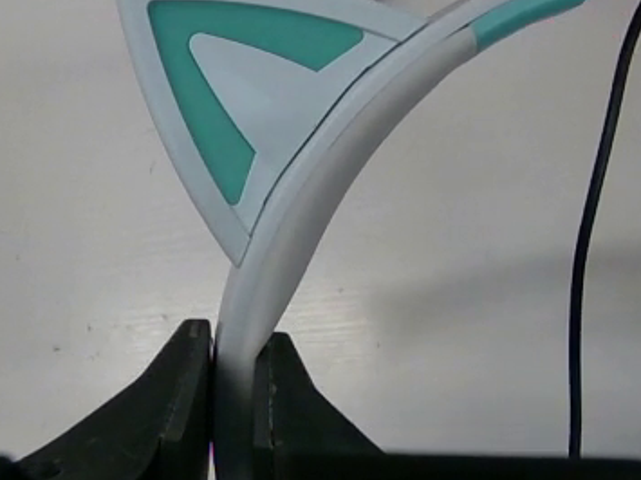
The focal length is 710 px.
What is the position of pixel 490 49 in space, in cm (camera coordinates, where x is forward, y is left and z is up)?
(44.2, -10.2, 11.5)

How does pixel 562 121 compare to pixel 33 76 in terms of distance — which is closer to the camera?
pixel 562 121

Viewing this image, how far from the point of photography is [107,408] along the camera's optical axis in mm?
95

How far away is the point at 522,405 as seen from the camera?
403mm

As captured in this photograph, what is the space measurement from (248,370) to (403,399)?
0.30 meters

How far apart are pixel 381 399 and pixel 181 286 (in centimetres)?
14.1

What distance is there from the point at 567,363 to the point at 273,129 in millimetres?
327

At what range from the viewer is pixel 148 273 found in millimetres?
445

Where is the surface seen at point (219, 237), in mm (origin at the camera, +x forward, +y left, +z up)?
(126, 18, 0)

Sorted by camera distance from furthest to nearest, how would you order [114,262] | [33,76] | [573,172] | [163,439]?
[33,76] → [114,262] → [573,172] → [163,439]

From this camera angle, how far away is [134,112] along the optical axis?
1.532ft

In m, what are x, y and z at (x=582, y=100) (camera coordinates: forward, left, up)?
(0.430, -0.153, 0.082)

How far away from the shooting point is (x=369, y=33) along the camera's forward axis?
123 mm

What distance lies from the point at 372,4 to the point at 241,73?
0.03 metres

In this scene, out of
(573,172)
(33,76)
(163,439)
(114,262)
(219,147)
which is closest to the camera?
(163,439)

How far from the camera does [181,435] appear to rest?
0.292ft

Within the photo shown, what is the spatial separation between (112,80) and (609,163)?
317mm

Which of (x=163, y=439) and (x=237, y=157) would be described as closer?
(x=163, y=439)

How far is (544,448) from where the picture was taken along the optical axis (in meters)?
0.40

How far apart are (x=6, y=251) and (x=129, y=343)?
0.11 m

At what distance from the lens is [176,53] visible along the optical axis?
0.404 feet

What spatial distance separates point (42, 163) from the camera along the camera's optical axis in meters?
0.47

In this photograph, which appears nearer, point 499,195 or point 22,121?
point 499,195
